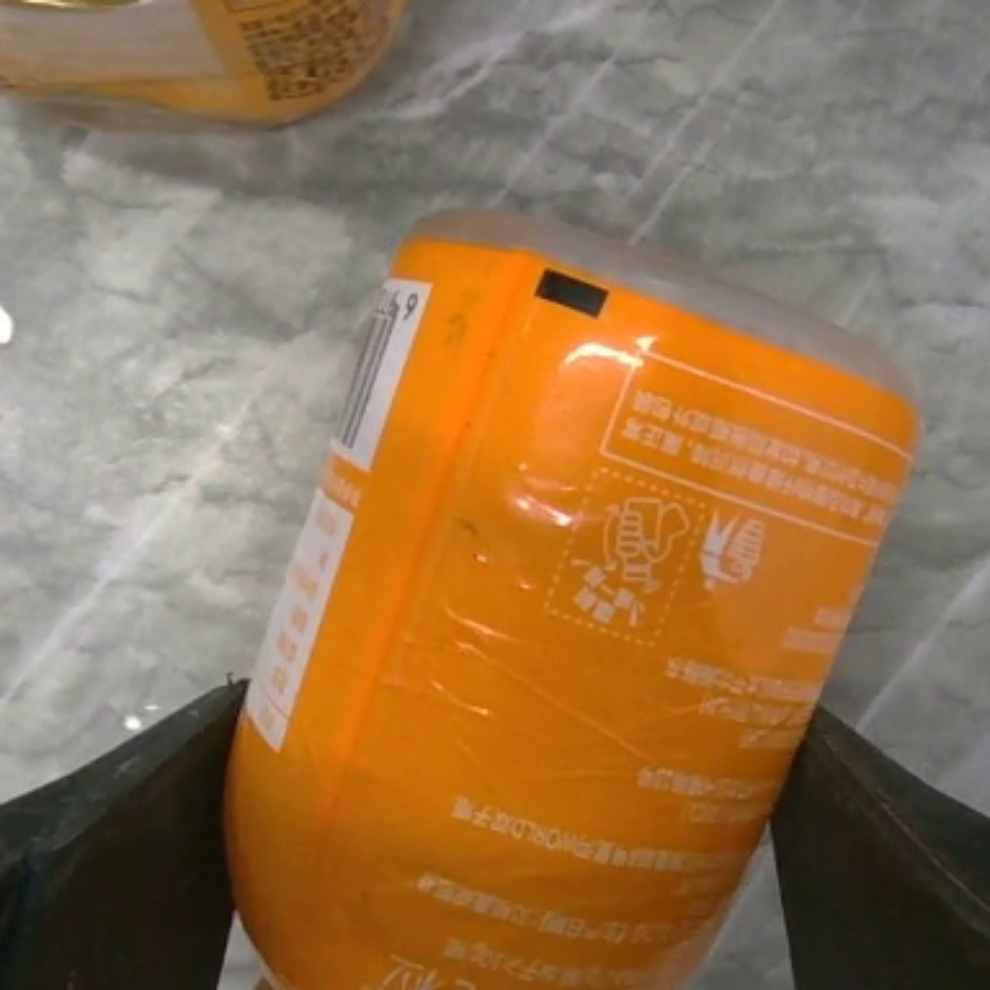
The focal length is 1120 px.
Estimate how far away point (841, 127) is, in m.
0.170
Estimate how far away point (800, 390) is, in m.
0.104
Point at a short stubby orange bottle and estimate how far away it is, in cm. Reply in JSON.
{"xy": [620, 452], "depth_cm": 9.9}
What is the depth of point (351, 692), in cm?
10.6
